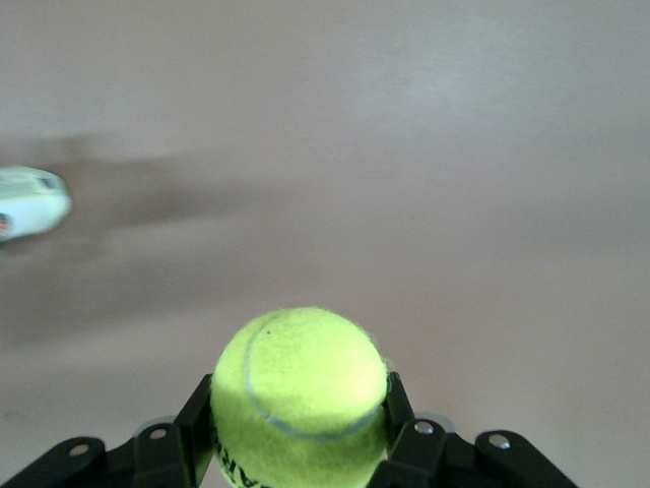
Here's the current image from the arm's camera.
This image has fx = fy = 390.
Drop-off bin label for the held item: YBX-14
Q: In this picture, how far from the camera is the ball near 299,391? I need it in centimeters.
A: The ball near 299,391 sits 12.4 centimeters from the camera.
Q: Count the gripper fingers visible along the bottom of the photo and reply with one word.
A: Two
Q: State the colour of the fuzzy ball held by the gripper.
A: Bright yellow-green
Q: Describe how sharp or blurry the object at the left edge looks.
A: Blurry
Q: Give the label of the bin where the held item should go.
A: YBX-14
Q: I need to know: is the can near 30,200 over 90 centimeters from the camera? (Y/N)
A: N.
